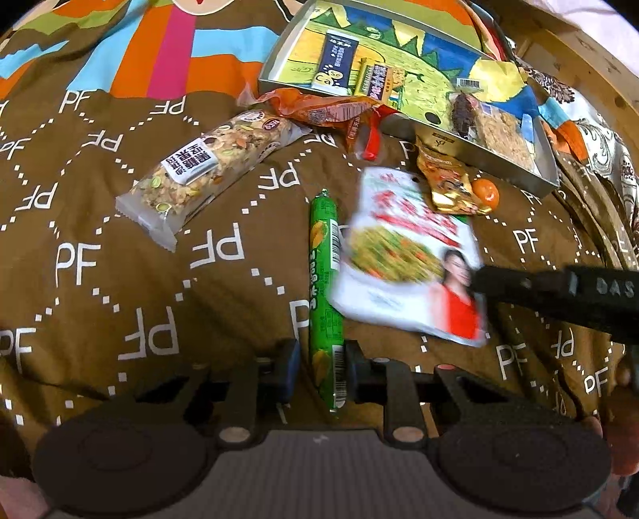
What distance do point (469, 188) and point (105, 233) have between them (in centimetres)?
28.7

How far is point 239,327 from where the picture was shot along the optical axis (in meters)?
0.144

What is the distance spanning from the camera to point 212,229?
6.54 inches

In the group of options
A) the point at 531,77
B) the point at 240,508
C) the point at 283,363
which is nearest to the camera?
the point at 240,508

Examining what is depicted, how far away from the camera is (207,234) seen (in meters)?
0.164

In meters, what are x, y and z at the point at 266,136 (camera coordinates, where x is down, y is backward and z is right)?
(-0.104, -0.199, -0.041)

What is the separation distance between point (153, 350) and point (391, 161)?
0.241 meters

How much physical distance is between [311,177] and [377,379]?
164 millimetres

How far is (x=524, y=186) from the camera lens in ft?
0.890

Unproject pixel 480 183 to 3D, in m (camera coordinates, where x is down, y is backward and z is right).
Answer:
(-0.087, -0.236, 0.146)

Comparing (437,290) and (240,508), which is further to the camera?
(437,290)

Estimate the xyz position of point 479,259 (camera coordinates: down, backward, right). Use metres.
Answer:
(-0.014, -0.204, 0.120)

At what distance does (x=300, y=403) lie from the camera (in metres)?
0.137

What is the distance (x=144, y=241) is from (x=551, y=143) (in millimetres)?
482

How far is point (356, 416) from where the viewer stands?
14.2cm

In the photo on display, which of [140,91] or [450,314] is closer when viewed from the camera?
[450,314]

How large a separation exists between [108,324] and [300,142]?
0.651ft

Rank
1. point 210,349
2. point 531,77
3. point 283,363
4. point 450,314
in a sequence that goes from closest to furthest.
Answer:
point 283,363, point 210,349, point 450,314, point 531,77

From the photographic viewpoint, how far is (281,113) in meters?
0.203

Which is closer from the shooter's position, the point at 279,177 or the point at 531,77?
the point at 279,177

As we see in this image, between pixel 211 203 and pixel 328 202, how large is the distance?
77mm

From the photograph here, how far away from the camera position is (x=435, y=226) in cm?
20.6

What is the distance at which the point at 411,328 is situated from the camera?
171mm
